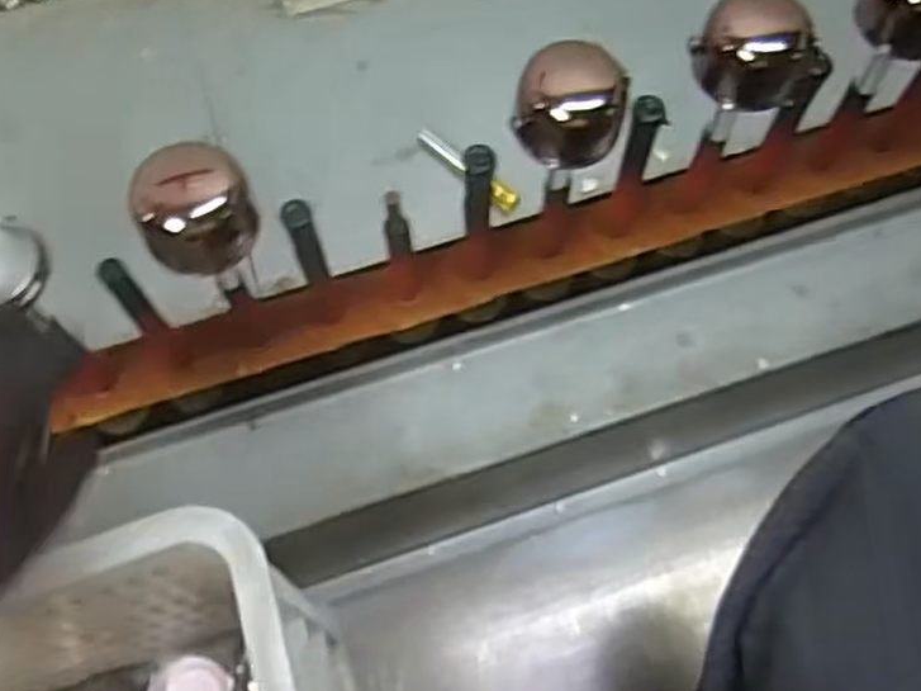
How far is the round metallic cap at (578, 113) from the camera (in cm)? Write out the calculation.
Opposite edges: (571, 39), (571, 172)
Physical span ~ 6.9 cm
Span in the image = 172 - 39 = 133 px
Focal length ~ 970 px
Depth = focal length * physical span / span in the image = 970 * 6.9 / 133 = 50.3 cm
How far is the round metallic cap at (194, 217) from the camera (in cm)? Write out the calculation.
Opposite edges: (194, 141), (194, 277)
Physical span ~ 6.7 cm
Span in the image = 277 - 141 = 136 px
Depth = focal length * physical span / span in the image = 970 * 6.7 / 136 = 47.8 cm
